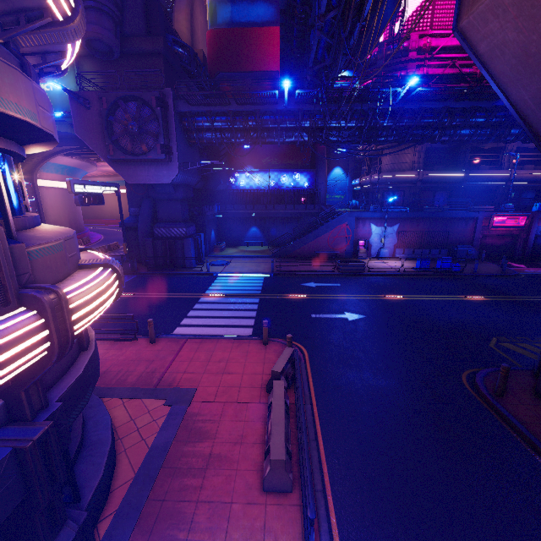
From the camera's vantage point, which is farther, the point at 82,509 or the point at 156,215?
the point at 156,215

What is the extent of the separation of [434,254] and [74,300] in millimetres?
30756

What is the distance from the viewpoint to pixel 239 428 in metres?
7.31

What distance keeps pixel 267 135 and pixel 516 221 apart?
25.7 metres

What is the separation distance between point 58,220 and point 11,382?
4069 centimetres

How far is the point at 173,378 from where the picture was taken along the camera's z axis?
30.7 ft

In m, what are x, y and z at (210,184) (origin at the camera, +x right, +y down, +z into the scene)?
(-7.40, -10.51, 33.12)

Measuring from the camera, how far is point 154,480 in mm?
5938

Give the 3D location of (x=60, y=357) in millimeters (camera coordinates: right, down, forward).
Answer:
(-2900, 1208, 3734)

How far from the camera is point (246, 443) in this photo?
22.5ft

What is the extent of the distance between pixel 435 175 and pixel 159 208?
29.8 metres

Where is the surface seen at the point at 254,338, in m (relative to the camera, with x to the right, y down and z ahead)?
(-0.73, 3.02, 12.00)

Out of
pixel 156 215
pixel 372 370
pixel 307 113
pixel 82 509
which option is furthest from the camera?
pixel 156 215

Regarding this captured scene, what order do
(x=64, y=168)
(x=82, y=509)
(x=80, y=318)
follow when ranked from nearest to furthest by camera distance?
(x=80, y=318), (x=82, y=509), (x=64, y=168)

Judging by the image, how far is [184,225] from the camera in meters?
23.7

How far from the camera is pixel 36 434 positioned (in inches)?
139

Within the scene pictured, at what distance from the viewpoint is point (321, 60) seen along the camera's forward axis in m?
16.8

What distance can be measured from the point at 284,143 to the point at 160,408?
67.7 feet

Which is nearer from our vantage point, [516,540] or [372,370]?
[516,540]

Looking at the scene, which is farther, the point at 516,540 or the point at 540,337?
the point at 540,337

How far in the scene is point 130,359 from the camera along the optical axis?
412 inches

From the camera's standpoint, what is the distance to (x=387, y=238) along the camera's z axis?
2789 cm

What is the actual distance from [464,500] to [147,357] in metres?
10.3
